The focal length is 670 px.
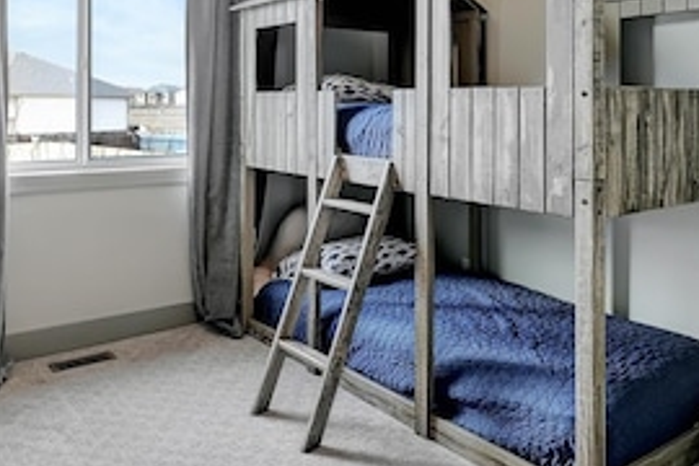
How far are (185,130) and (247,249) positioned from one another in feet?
2.49

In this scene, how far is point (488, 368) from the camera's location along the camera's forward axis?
8.78 feet

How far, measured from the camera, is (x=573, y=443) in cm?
229

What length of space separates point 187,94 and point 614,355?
2.44m

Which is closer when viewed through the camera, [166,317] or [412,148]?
[412,148]

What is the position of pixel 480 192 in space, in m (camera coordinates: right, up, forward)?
(0.46, 0.16, 2.38)

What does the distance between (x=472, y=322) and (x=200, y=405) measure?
1243 millimetres

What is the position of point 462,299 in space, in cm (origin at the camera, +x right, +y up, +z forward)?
(55, -30, 345)

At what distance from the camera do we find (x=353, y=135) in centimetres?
303

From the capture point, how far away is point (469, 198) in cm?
241

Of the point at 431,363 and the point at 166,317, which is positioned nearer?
the point at 431,363

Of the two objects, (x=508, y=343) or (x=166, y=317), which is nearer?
(x=508, y=343)

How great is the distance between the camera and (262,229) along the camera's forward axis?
3980 millimetres

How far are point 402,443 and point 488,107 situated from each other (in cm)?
131

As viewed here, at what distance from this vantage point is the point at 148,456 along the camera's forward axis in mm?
2529

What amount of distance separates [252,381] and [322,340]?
37 cm

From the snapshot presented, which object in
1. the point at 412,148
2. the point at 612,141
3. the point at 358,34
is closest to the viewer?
the point at 612,141

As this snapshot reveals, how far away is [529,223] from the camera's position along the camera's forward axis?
3.69m

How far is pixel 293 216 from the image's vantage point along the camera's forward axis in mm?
3949

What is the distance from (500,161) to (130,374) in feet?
6.58

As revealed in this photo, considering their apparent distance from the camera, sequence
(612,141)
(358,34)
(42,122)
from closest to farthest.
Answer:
(612,141), (42,122), (358,34)

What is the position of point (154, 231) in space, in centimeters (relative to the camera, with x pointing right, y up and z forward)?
(-108, 3, 366)

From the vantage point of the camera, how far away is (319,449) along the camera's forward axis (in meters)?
2.62
